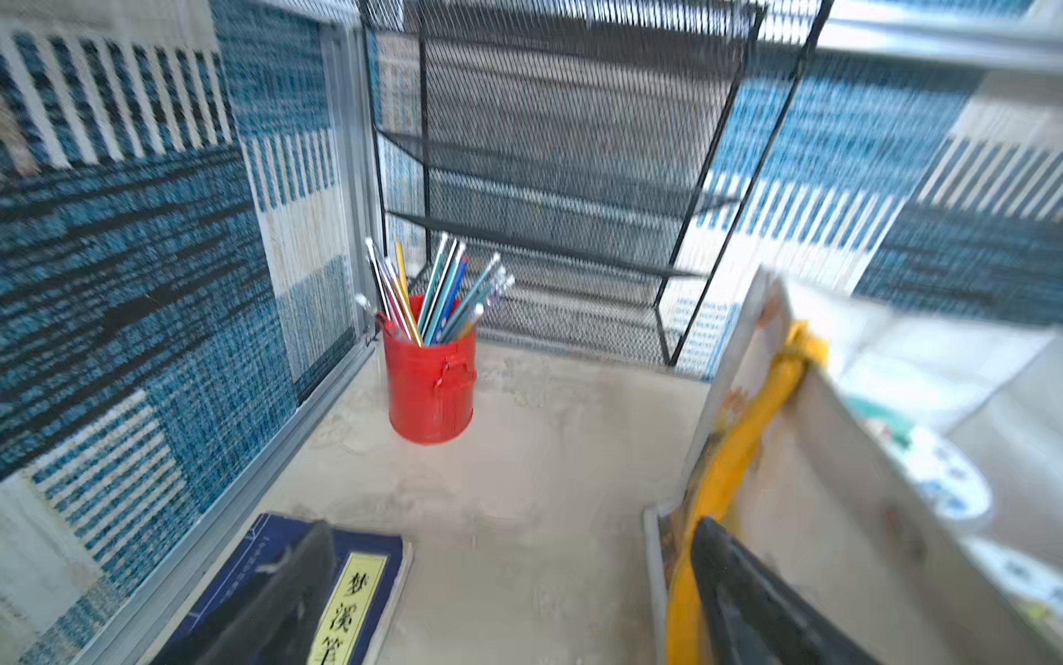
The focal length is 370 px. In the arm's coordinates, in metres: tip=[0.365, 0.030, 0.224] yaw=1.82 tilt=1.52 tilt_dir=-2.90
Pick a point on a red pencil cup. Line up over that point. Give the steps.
Red pencil cup: at (431, 391)
Going straight down, the gripper lands: below the picture
Gap right in the picture ≈ -0.063 m
Gap up in the picture ≈ 0.218 m
Picture right, in the arm's axes = (cos(yaw), sin(yaw)) = (cos(1.82), sin(1.82)) = (-0.247, 0.969)
Picture up, in the arm's axes = (-sin(yaw), cos(yaw)) = (-0.969, -0.247)
Move = gap right * picture right + gap up * picture up = -0.063 * (-0.247, 0.969) + 0.218 * (-0.969, -0.247) = (-0.196, -0.115) m
Goal = tip + move = (0.365, 0.030) + (-0.196, -0.115) = (0.169, -0.085) m
Length of the move = sqrt((-0.196)^2 + (-0.115)^2) = 0.227 m
Already lined up (within 0.02 m)? 0.227 >= 0.02, so no
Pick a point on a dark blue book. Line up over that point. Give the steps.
Dark blue book: at (345, 581)
Going straight down, the gripper lands: below the picture
Gap right in the picture ≈ -0.098 m
Gap up in the picture ≈ 0.086 m
Picture right, in the arm's axes = (cos(yaw), sin(yaw)) = (cos(1.82), sin(1.82)) = (-0.247, 0.969)
Picture up, in the arm's axes = (-sin(yaw), cos(yaw)) = (-0.969, -0.247)
Move = gap right * picture right + gap up * picture up = -0.098 * (-0.247, 0.969) + 0.086 * (-0.969, -0.247) = (-0.059, -0.116) m
Goal = tip + move = (0.365, 0.030) + (-0.059, -0.116) = (0.306, -0.086) m
Length of the move = sqrt((-0.059)^2 + (-0.116)^2) = 0.130 m
Already lined up (within 0.02 m)? 0.130 >= 0.02, so no
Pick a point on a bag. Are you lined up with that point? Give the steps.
Bag: at (834, 506)
Going straight down, the gripper lands: below the picture
Gap right in the picture ≈ 0.115 m
Gap up in the picture ≈ 0.025 m
Picture right, in the arm's axes = (cos(yaw), sin(yaw)) = (cos(1.82), sin(1.82)) = (-0.247, 0.969)
Picture up, in the arm's axes = (-sin(yaw), cos(yaw)) = (-0.969, -0.247)
Move = gap right * picture right + gap up * picture up = 0.115 * (-0.247, 0.969) + 0.025 * (-0.969, -0.247) = (-0.053, 0.105) m
Goal = tip + move = (0.365, 0.030) + (-0.053, 0.105) = (0.312, 0.135) m
Length of the move = sqrt((-0.053)^2 + 0.105^2) = 0.118 m
Lined up (within 0.02 m)? 0.118 >= 0.02, so no
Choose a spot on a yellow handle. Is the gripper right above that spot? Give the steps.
Yellow handle: at (731, 471)
Going straight down, the gripper lands: below the picture
Gap right in the picture ≈ 0.107 m
Gap up in the picture ≈ 0.060 m
Picture right, in the arm's axes = (cos(yaw), sin(yaw)) = (cos(1.82), sin(1.82)) = (-0.247, 0.969)
Picture up, in the arm's axes = (-sin(yaw), cos(yaw)) = (-0.969, -0.247)
Move = gap right * picture right + gap up * picture up = 0.107 * (-0.247, 0.969) + 0.060 * (-0.969, -0.247) = (-0.085, 0.089) m
Goal = tip + move = (0.365, 0.030) + (-0.085, 0.089) = (0.280, 0.119) m
Length of the move = sqrt((-0.085)^2 + 0.089^2) = 0.123 m
Lined up (within 0.02 m)? 0.123 >= 0.02, so no
